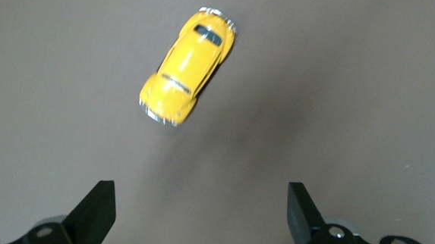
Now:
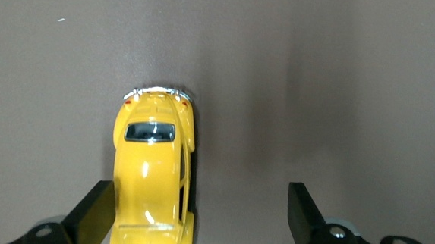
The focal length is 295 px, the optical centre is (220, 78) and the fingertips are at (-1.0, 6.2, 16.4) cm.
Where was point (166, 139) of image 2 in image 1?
[213, 44]
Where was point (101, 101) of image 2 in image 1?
[184, 2]
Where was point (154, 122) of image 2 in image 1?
[211, 29]
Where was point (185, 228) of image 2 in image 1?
[189, 102]
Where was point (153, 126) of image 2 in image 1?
[211, 32]
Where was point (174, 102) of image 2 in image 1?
[227, 29]
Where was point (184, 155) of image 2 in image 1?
[215, 62]
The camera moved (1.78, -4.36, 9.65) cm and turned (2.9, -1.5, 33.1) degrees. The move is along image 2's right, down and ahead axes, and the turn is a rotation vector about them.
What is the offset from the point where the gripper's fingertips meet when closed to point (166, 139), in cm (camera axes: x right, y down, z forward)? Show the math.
In image 1: (213, 44)
Lens distortion: small
Corrected for the turn = (213, 44) rotated by (-2.9, 1.5, -33.1) degrees = (207, 65)
Disparity in y = 65 - 139 = -74 px
Pixels from centre = 65 - 78 = -13 px
Depth = (focal length × move down - pixels from centre × move ahead) / disparity = (295 × (-4.36) - (-13) × 9.65) / (-74) = (-1286.2 - (-125.45)) / (-74) = -1160.75 / (-74) = 15.7 cm
Right of the camera = (x - centre x) × depth / focal length = (166 - 220) × 15.7 / 295 = -2.9 cm
Down from the camera = (y - centre y) × depth / focal length = (139 - 78) × 15.7 / 295 = 3.2 cm
From the fingertips = (right, down, depth) - fingertips = (-2.9, 3.2, 15.7) - (-1.0, 6.2, 16.4) = (-1.9, -3.0, -0.7) cm
Between the fingers? no
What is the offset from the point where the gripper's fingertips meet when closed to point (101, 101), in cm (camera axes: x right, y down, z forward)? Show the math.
In image 1: (184, 2)
Lens distortion: small
Corrected for the turn = (184, 2) rotated by (-2.9, 1.5, -33.1) degrees = (161, 46)
Disparity in x = 161 - 101 = 60 px
Pixels from centre = 161 - 220 = -59 px
Depth = (focal length × move right - pixels from centre × move ahead) / disparity = (295 × 1.78 - (-59) × 9.65) / 60 = (525.1 - (-569.35)) / 60 = 1094.45 / 60 = 18.2 cm
Right of the camera = (x - centre x) × depth / focal length = (101 - 220) × 18.2 / 295 = -7.3 cm
Down from the camera = (y - centre y) × depth / focal length = (101 - 78) × 18.2 / 295 = 1.4 cm
From the fingertips = (right, down, depth) - fingertips = (-7.3, 1.4, 18.2) - (-1.0, 6.2, 16.4) = (-6.3, -4.8, 1.8) cm
Between the fingers? no
